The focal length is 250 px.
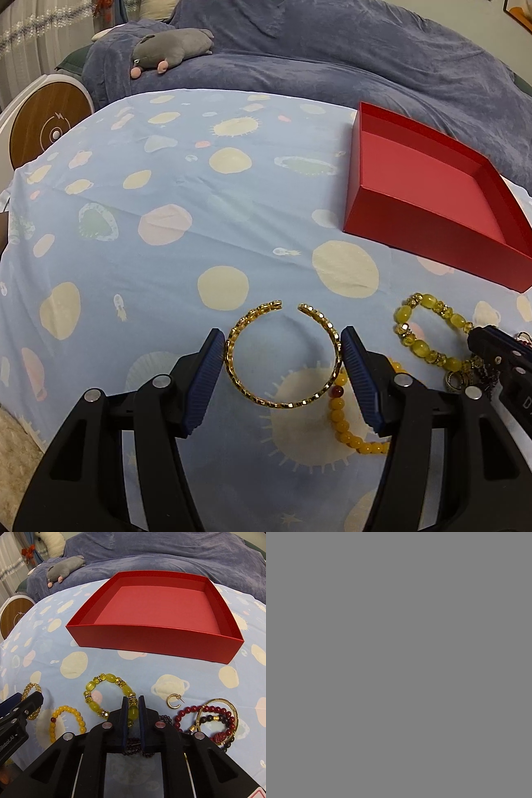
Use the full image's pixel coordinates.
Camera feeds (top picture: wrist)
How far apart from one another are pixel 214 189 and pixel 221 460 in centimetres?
21.4

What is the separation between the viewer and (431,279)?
0.586 feet

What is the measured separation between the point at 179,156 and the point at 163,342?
21.0cm

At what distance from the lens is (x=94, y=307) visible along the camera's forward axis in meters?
0.150

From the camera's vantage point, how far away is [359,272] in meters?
0.179

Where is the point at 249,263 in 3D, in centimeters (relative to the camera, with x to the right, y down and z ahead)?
(-1.1, -0.2, 17.9)

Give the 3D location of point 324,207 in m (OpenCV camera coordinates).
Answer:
(0.052, -0.052, 0.218)

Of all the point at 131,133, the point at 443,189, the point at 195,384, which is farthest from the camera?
the point at 131,133

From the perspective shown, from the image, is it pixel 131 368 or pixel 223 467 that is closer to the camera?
pixel 223 467

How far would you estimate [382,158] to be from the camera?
11.17 inches

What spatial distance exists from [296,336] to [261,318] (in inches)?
0.97

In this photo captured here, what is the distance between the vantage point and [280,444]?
112 mm

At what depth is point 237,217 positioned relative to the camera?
0.204 meters

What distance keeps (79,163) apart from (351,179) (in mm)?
350

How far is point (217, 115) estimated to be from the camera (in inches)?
12.95

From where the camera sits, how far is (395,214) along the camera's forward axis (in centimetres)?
16.8

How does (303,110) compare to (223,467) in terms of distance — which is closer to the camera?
(223,467)
